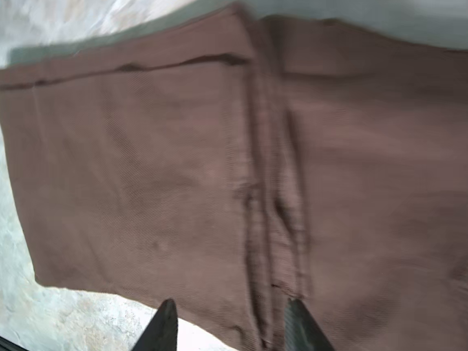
### gripper pushed 6 inches where it points... still short of the cloth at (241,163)?
A. Yes B. No
B

### what sideways move puts the gripper in line with the cloth?
Right: 0.5 inches.

